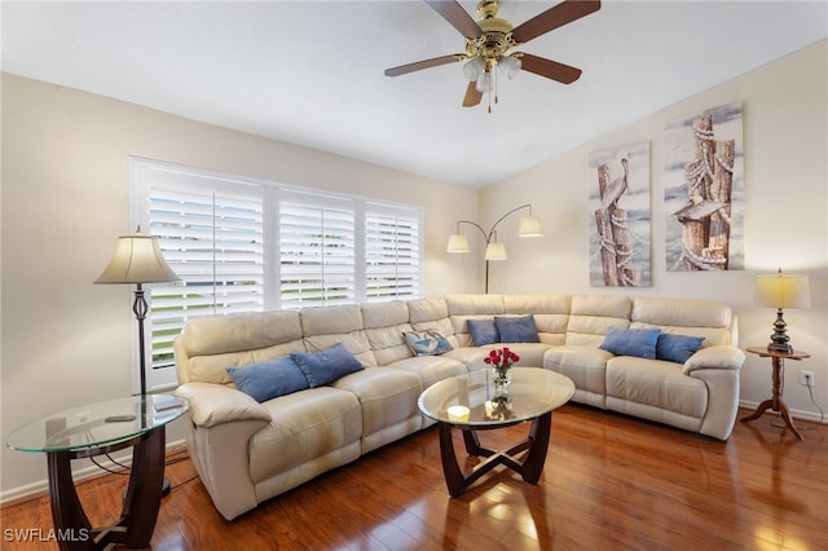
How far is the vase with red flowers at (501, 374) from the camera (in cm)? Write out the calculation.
Edge pixels: (506, 346), (492, 400)
Actual size parallel to the image plane ~ 37.6 cm
Apparent size = sqrt((506 - 492)**2 + (400 - 346)**2) = 56 px
Focal length ~ 370 px
Depth = focal length * actual size / apparent size = 370 * 37.6 / 56 = 248.4 cm
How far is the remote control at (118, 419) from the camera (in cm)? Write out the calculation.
Edge pixels: (104, 420), (136, 418)
Actual size parallel to the image plane ~ 16.1 cm
Apparent size = sqrt((136 - 104)**2 + (420 - 418)**2) = 32 px
Depth = focal length * actual size / apparent size = 370 * 16.1 / 32 = 186.2 cm
